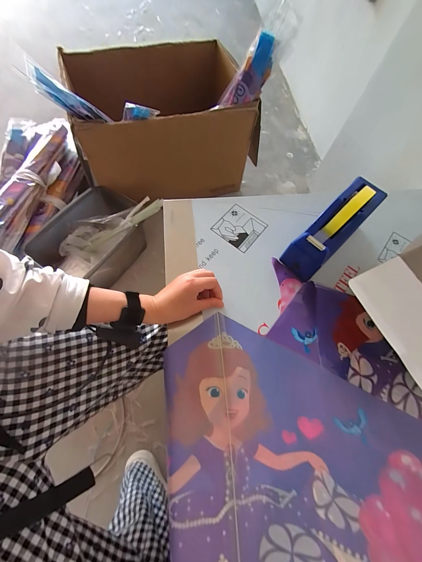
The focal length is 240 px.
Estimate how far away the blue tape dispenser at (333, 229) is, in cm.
42.3
